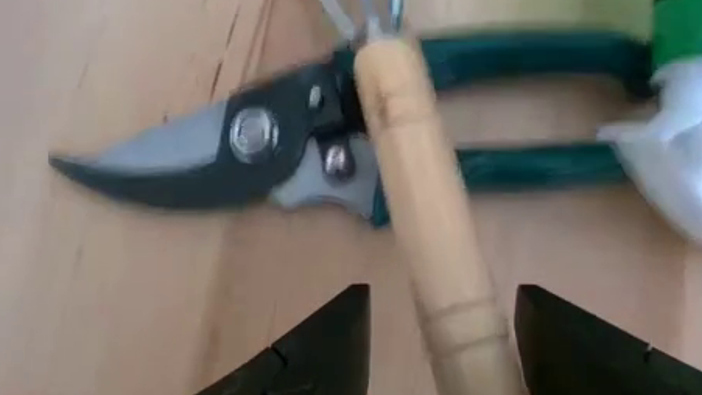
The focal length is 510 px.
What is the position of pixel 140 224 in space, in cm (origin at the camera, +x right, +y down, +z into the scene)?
(-5.3, 0.7, 13.5)

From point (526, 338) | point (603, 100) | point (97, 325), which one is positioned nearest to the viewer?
point (526, 338)

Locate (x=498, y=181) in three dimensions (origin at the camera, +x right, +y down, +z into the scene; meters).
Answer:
(0.040, -0.004, 0.133)

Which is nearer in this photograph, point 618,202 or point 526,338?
point 526,338

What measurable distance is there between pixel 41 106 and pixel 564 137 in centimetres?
14.4

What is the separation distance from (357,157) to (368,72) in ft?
0.09

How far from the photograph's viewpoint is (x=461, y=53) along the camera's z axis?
0.14 m

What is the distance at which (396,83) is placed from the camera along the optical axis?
109 millimetres

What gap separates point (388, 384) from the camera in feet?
0.44

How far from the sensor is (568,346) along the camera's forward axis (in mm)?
75

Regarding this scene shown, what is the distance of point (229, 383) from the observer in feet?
0.22

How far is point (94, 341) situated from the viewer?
0.424ft

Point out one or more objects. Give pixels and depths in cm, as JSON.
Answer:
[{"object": "wooden handle", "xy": [435, 290], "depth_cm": 9.4}, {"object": "shears", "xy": [273, 150], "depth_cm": 13.1}]

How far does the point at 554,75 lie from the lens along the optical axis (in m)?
0.15

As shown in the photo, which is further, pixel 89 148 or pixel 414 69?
pixel 89 148

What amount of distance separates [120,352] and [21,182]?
0.05 m

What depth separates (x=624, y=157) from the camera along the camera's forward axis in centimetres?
11.7

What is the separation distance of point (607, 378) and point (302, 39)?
118 millimetres
